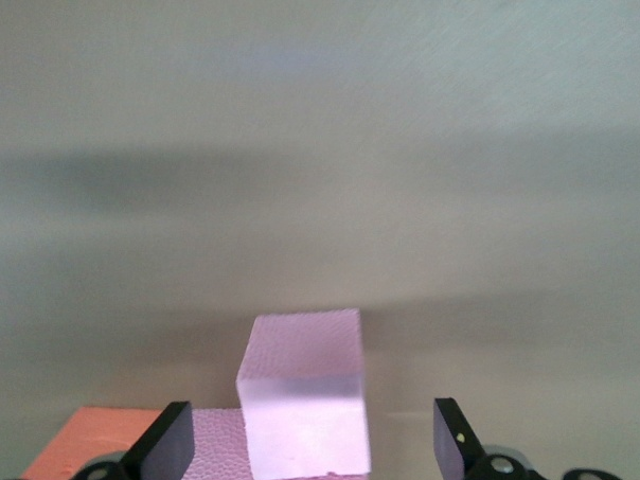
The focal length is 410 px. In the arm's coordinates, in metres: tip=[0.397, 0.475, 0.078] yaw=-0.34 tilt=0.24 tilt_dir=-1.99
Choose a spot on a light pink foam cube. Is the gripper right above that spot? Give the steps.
Light pink foam cube: at (305, 408)
Going straight down, the gripper lands at: (319, 358)
Error right in the picture: about -0.006 m
Error up in the picture: about -0.018 m
Picture right, in the arm's axes = (cos(yaw), sin(yaw)) = (cos(-0.34), sin(-0.34)) = (0.943, -0.333)
Picture up, in the arm's axes = (-sin(yaw), cos(yaw)) = (0.333, 0.943)
Move = error right * picture right + error up * picture up = -0.006 * (0.943, -0.333) + (-0.018) * (0.333, 0.943) = (-0.012, -0.015) m
Goal = tip + move = (0.397, 0.475) + (-0.012, -0.015) = (0.385, 0.460) m
Distance to move = sqrt((-0.012)^2 + (-0.015)^2) = 0.019 m
Lined up (within 0.02 m)? 0.019 < 0.02, so yes
